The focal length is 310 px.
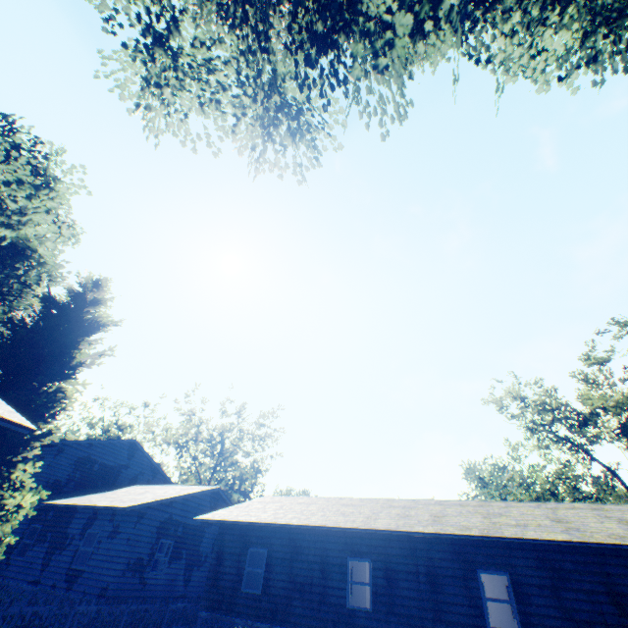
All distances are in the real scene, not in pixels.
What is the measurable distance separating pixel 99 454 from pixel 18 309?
12406 mm

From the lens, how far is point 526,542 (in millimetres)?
10703

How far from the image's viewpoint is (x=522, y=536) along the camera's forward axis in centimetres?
1080

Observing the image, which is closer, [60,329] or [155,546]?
[60,329]

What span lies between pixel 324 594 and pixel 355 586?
10170 millimetres

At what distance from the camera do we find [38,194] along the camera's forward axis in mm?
16188

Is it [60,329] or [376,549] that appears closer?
[376,549]

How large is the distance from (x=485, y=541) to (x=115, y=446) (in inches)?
1039

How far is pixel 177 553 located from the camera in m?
17.6

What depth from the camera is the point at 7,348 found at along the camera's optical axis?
14.8 meters

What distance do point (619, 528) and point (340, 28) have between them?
70.6 feet

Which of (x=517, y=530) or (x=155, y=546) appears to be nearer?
(x=517, y=530)

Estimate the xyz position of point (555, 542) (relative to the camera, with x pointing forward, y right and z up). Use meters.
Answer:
(10.40, 8.01, -7.56)

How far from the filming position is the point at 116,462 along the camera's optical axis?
2527cm

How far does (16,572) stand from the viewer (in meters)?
16.7

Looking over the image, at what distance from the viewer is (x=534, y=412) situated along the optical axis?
2970cm

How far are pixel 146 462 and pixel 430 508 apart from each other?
24.1 metres

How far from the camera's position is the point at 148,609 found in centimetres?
1423

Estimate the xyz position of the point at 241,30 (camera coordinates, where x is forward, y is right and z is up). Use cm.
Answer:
(1350, -310, 1217)

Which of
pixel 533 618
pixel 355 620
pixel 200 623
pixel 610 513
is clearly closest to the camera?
pixel 533 618

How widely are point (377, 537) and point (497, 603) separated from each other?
11.0m

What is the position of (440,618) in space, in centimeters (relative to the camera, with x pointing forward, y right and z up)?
(1121, 450, -1088)

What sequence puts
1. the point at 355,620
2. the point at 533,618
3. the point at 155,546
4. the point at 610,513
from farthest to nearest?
1. the point at 155,546
2. the point at 610,513
3. the point at 355,620
4. the point at 533,618
